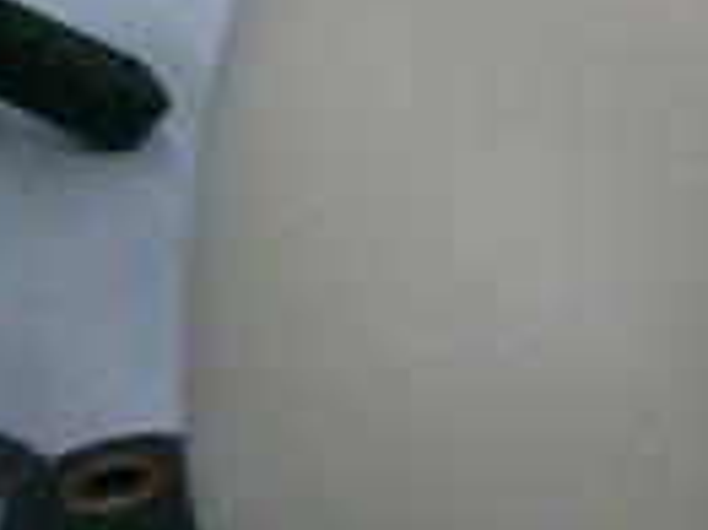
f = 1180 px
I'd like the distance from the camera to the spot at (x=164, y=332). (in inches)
10.2 in
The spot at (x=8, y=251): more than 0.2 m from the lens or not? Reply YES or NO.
YES
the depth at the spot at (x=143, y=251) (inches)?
10.6 in
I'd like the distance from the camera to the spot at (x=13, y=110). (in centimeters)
30.1 cm
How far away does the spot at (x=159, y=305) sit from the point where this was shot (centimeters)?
26.2 cm
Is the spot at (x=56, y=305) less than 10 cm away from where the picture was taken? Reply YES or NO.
NO
